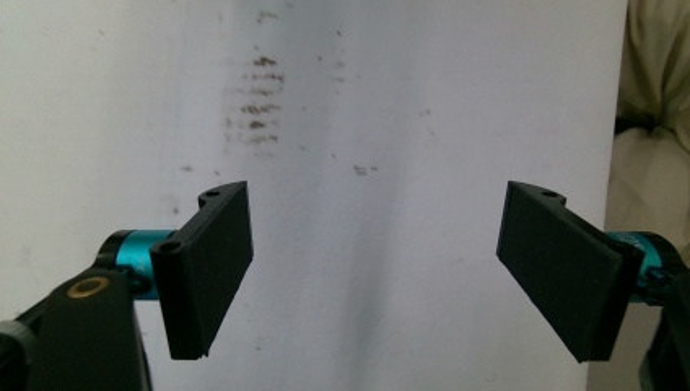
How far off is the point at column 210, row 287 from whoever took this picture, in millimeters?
79 mm, roughly.
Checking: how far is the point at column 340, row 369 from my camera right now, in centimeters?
Close to 24.3 cm.
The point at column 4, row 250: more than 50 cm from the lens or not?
no
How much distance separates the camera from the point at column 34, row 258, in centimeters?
About 26.8 cm.
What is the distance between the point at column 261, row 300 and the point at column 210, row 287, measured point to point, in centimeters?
I'd say 18.2 cm.
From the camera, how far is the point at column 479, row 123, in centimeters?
23.6 cm or so.
